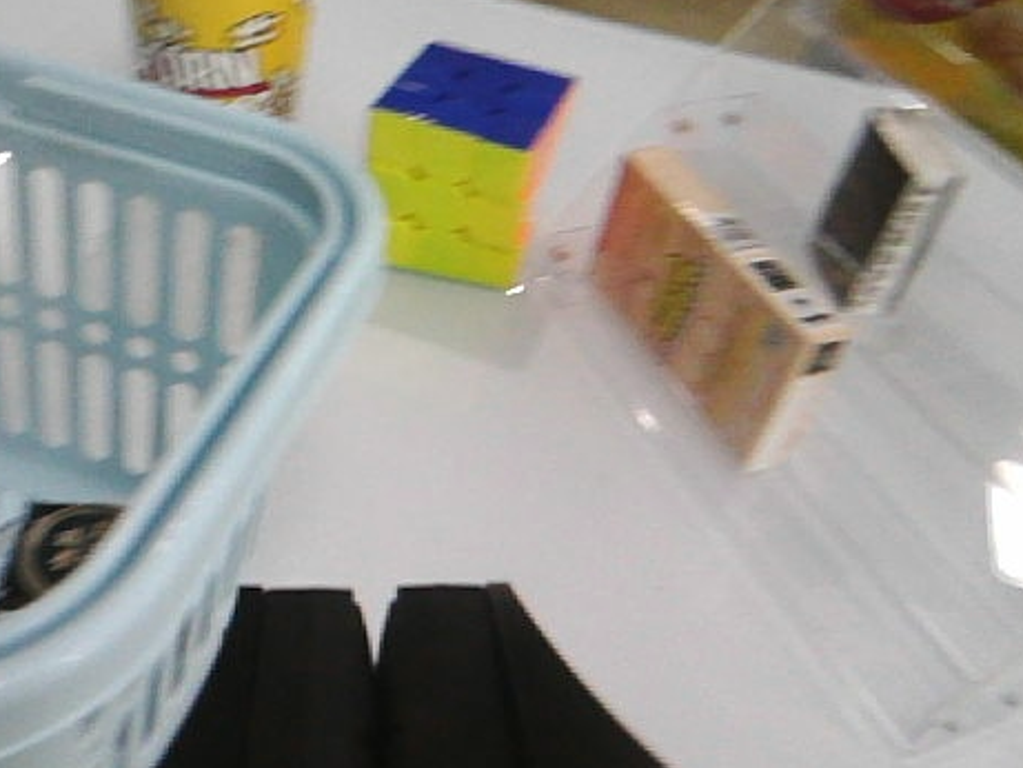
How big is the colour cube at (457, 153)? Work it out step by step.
Real size ≈ 12.1 cm
Edges: (427, 271), (483, 56)
Size in the image = √((483 − 427)² + (271 − 56)²) = 222 px
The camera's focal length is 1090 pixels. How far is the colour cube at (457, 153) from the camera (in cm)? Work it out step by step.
Distance = focal length × real size / size in the image = 1090 × 12.1 / 222 = 59.4 cm
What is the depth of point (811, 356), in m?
0.462
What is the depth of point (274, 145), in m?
0.349
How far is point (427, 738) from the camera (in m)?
0.089
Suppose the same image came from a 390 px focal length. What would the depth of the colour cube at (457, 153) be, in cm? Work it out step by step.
Distance = focal length × real size / size in the image = 390 × 12.1 / 222 = 21.3 cm
